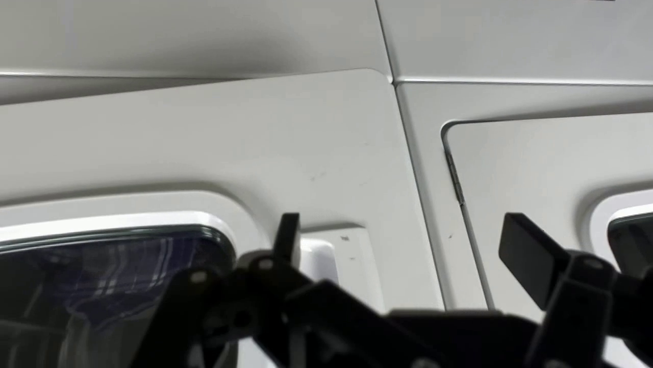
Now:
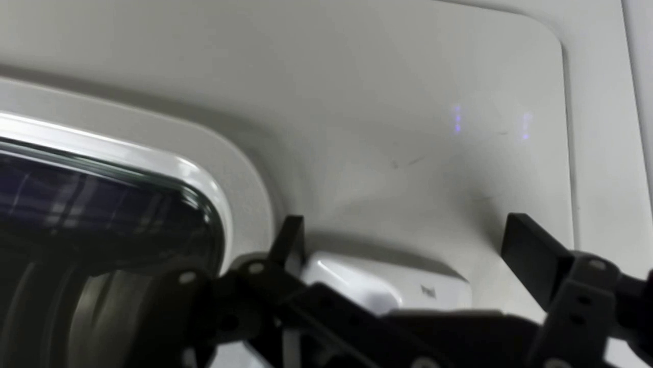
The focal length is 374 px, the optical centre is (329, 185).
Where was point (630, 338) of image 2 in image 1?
on the gripper
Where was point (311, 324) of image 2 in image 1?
on the gripper
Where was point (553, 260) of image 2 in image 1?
on the gripper
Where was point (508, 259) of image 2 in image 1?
on the gripper
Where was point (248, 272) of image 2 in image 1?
on the gripper
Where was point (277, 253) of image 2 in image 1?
on the gripper
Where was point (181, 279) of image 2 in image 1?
on the gripper
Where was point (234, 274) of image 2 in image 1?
on the gripper
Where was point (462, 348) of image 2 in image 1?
on the gripper
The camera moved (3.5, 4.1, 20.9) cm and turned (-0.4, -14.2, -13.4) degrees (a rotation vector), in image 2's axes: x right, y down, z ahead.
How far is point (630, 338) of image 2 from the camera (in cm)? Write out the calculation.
In image 1: it moves with the camera, so can't triangulate
Depth by eye ≈ 11.5 cm
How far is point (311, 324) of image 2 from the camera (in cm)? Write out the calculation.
In image 1: it moves with the camera, so can't triangulate
Depth by eye ≈ 8.6 cm
